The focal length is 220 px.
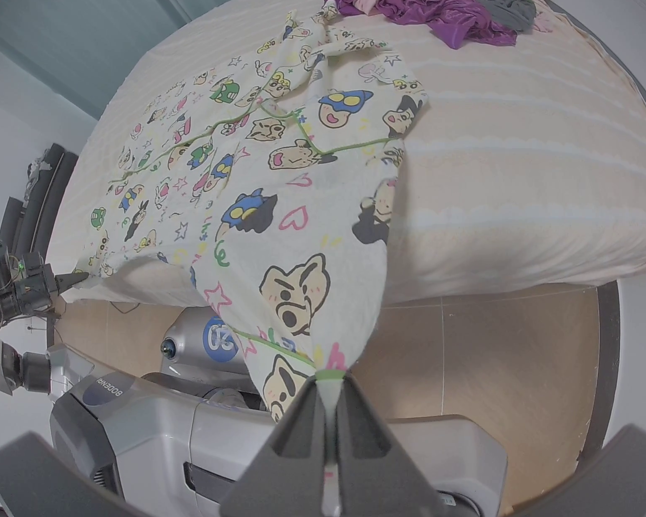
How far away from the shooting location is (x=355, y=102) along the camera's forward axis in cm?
17.9

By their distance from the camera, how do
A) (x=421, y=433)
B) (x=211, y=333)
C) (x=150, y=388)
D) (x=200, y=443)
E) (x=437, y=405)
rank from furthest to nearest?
(x=437, y=405)
(x=211, y=333)
(x=150, y=388)
(x=200, y=443)
(x=421, y=433)

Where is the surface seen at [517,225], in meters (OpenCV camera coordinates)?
(0.178, -0.031, 0.155)

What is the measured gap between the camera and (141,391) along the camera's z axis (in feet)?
0.546

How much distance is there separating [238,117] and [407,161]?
0.766 ft

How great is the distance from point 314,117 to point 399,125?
0.260ft

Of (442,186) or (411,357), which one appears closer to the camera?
(442,186)

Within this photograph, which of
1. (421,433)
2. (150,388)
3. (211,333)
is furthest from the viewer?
(211,333)

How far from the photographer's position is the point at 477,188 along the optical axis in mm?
166

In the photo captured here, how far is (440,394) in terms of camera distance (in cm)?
47.0

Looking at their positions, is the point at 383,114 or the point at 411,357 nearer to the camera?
the point at 383,114

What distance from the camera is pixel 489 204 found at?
0.530ft

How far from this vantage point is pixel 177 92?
0.343 meters

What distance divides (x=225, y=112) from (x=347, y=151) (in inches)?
9.18

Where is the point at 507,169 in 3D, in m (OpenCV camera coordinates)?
(0.177, -0.086, 0.160)

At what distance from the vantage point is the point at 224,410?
0.156 m

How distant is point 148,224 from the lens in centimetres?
25.6

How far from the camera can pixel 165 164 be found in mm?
283

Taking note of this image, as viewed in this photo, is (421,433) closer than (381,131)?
Yes

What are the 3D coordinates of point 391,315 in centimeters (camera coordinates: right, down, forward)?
(19.3, 16.0, 58.1)

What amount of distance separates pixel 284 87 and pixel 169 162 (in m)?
0.208

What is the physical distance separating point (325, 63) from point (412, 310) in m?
0.584
